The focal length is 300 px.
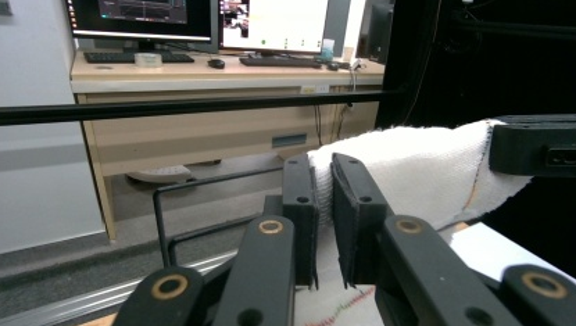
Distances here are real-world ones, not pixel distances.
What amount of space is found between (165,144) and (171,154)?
53mm

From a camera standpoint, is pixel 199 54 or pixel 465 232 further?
pixel 199 54

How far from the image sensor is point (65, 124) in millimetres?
1040

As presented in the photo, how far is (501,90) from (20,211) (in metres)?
1.956

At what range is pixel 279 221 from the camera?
7.1 centimetres

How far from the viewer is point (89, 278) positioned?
3.795 ft

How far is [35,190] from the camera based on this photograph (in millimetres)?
1074

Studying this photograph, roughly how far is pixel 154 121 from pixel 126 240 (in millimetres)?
558

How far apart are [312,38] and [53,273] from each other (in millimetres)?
1673

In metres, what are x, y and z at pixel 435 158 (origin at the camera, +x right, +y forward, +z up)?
(0.061, 0.124, 0.002)

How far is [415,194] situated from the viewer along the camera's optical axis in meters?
0.118

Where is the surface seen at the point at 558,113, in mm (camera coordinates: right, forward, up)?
(996, 1098, 184)

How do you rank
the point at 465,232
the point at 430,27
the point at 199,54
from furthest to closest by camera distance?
1. the point at 199,54
2. the point at 430,27
3. the point at 465,232

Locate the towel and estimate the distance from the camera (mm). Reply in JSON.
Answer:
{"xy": [412, 168], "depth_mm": 117}

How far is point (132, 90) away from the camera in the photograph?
108.4cm

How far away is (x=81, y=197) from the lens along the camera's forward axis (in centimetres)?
116.4

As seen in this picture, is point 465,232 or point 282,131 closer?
point 465,232

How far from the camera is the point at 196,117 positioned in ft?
4.292
